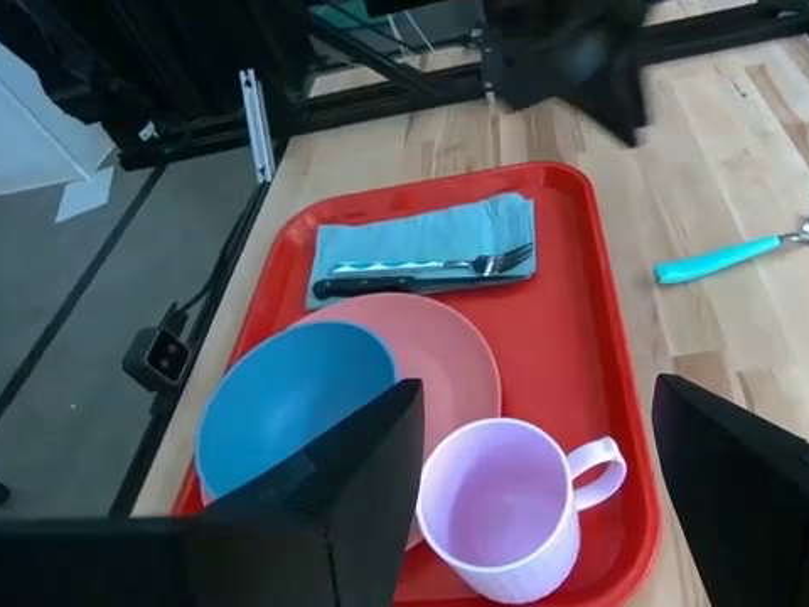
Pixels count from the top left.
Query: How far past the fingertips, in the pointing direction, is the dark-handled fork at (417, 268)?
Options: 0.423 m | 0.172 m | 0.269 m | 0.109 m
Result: 0.423 m
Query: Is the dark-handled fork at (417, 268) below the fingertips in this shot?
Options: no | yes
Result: no
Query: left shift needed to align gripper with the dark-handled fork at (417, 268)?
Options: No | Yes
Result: Yes
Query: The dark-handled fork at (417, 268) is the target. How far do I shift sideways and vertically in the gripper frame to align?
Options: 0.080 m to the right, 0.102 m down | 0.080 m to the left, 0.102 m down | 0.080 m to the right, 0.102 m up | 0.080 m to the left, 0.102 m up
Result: 0.080 m to the left, 0.102 m down
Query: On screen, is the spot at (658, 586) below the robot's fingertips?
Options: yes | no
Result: yes
